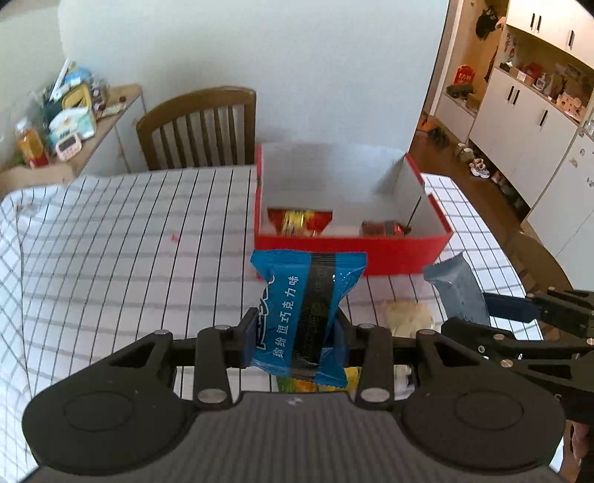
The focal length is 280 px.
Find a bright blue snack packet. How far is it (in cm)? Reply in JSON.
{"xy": [306, 287], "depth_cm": 13.2}
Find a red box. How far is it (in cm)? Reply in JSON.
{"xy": [359, 181], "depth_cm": 52.4}
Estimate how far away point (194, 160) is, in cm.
98.7
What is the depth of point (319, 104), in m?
1.095
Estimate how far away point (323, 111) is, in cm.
112.2
